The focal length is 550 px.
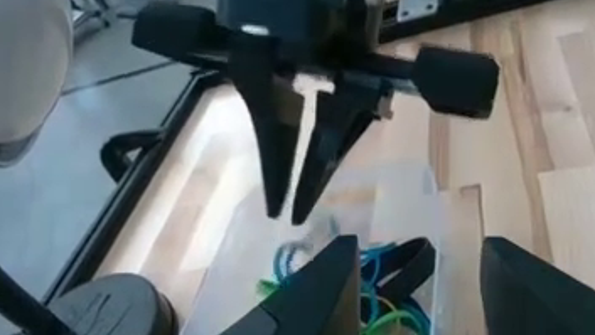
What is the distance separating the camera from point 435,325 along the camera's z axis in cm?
32.0

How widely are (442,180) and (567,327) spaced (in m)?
0.377

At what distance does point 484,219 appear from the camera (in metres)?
0.383

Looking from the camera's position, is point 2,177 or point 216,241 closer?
point 216,241

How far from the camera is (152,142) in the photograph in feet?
2.144

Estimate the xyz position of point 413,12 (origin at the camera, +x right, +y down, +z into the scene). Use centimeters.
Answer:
(13.8, -18.4, 63.2)

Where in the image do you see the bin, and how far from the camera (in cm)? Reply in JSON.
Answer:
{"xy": [417, 320], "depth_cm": 32.1}

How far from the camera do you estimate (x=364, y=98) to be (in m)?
0.263

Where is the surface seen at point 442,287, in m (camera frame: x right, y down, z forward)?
(0.097, 0.080, 0.355)

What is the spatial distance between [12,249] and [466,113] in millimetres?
2609

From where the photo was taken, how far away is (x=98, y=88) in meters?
3.622

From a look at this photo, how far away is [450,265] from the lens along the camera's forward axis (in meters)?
0.365

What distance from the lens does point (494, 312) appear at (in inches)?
3.63

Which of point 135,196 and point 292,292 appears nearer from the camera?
point 292,292

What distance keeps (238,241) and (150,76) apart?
3124mm

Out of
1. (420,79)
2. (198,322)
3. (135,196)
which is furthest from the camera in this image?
(135,196)

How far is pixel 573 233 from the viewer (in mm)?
341

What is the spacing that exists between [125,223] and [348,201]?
0.808 ft
